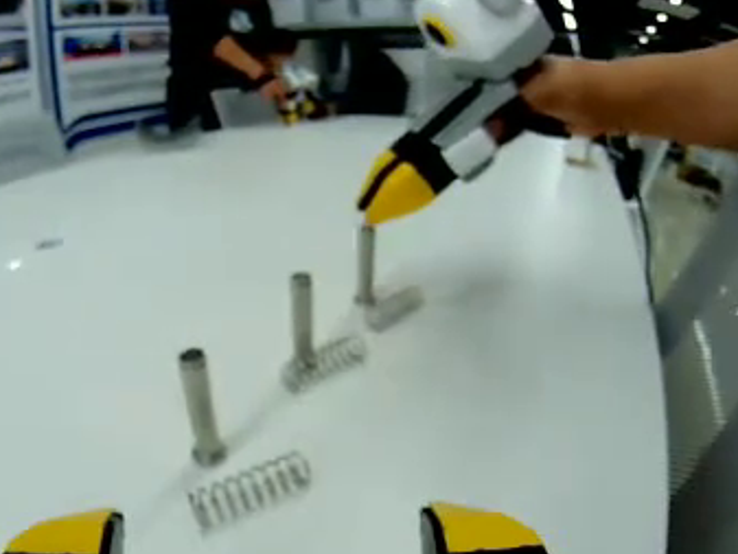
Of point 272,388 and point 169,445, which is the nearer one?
point 169,445

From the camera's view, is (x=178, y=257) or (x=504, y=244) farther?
(x=504, y=244)

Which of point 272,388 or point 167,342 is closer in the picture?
point 272,388

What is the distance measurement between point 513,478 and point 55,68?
2.464m

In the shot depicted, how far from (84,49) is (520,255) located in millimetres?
2380

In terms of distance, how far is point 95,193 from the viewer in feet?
2.164

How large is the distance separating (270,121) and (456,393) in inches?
60.74

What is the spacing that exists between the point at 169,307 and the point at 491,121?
0.263 metres

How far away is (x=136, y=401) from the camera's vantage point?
0.226m

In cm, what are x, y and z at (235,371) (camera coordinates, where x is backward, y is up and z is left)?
(-26.1, -5.5, 7.7)

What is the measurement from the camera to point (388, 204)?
300 mm

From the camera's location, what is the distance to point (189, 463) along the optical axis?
7.59 inches

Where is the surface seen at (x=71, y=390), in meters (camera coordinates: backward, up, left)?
(-0.226, -0.067, 0.171)

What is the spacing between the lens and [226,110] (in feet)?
4.961

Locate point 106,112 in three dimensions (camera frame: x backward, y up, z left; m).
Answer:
(-2.083, 0.907, 1.352)

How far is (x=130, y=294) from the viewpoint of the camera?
1.114 ft

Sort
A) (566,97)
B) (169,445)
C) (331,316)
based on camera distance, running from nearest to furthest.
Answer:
(169,445) → (566,97) → (331,316)

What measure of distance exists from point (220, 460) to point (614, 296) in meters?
0.354

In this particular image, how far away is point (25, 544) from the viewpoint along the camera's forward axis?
6.4 centimetres

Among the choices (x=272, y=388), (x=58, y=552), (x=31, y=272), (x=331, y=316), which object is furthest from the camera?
(x=31, y=272)

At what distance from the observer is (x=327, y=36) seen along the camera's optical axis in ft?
8.912

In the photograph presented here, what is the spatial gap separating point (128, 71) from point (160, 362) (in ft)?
8.209

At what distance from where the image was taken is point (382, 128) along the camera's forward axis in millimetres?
1400
